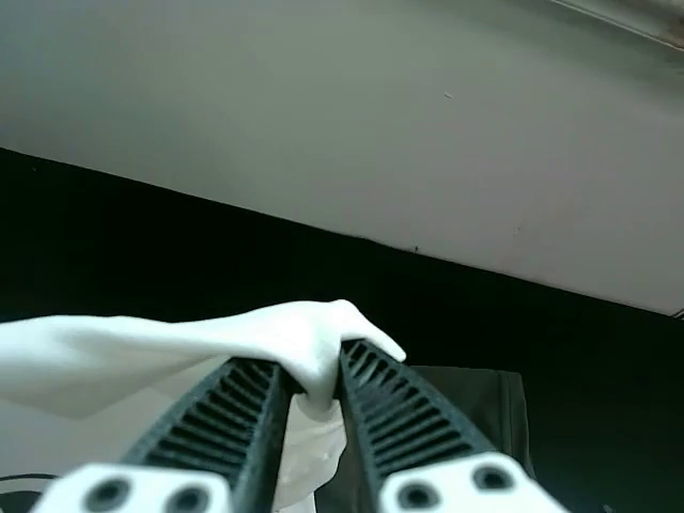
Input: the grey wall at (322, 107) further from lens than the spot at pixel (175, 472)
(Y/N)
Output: Y.
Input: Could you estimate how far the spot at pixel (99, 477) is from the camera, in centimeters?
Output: It's roughly 7.4 cm from the lens.
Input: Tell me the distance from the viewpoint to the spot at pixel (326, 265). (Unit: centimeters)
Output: The spot at pixel (326, 265) sits about 42.3 cm away.
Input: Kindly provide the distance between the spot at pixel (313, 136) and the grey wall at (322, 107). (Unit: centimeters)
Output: I get 2.7 cm.
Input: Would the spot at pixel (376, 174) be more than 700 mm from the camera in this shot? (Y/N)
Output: N.
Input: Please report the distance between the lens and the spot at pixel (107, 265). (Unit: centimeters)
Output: Looks like 37.2 cm.
